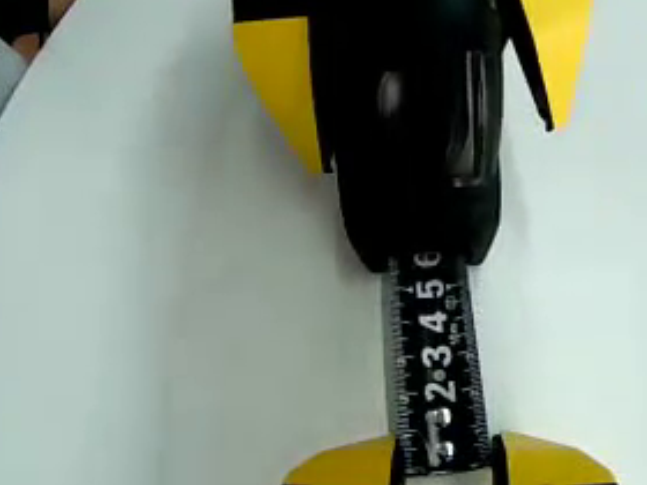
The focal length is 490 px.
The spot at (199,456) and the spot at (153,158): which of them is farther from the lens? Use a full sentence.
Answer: When the spot at (199,456) and the spot at (153,158) are compared by camera distance, the farther is the spot at (153,158).
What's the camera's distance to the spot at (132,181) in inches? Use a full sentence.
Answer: In camera coordinates, the spot at (132,181) has a depth of 8.1 inches.
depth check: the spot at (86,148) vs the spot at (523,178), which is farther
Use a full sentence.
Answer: Seen from the camera, of the spot at (86,148) and the spot at (523,178) the further one is the spot at (86,148).
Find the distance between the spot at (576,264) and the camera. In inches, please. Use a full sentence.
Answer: In this image, the depth of the spot at (576,264) is roughly 5.5 inches.
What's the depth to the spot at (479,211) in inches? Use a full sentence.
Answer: Relative to the camera, the spot at (479,211) sits at a depth of 4.8 inches.
